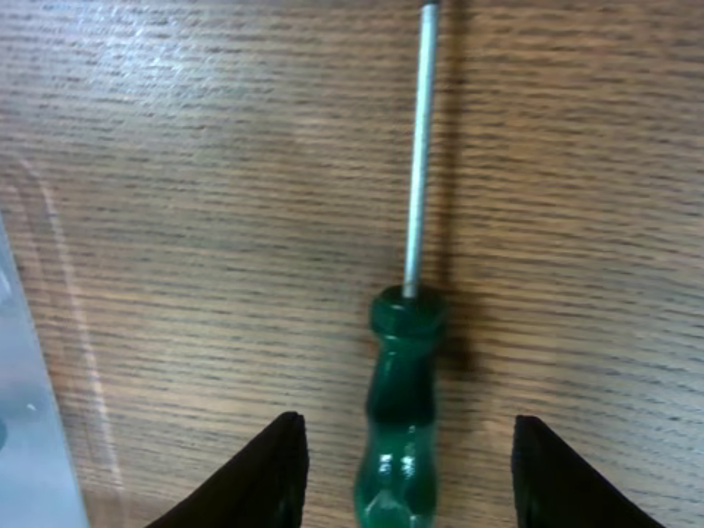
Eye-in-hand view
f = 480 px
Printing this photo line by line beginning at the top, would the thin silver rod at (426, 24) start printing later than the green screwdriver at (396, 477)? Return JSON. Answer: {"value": "no"}
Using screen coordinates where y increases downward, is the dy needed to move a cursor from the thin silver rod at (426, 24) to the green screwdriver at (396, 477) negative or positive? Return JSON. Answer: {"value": "positive"}
